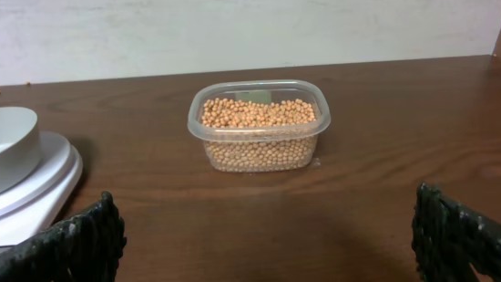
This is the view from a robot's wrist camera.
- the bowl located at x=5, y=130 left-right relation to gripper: left
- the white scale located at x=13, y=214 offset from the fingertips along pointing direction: 142 mm
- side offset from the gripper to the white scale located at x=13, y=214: 237 mm to the left
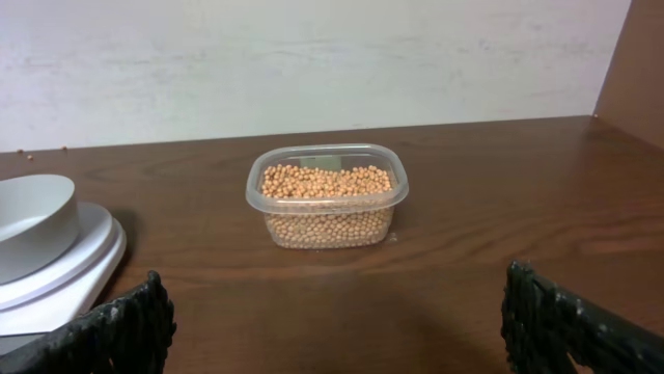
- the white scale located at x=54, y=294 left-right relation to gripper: left
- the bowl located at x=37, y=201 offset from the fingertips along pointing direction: 226 mm
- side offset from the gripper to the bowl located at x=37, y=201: 296 mm to the left
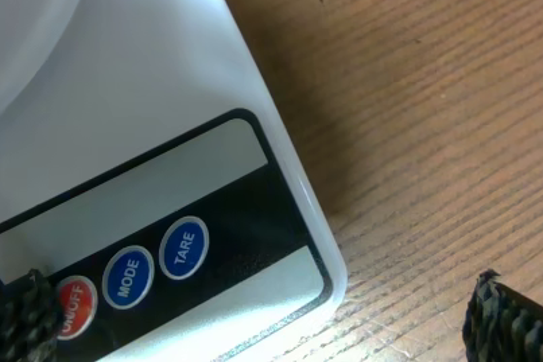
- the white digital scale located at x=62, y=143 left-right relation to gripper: left
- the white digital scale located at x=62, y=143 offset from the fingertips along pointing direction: 14 mm
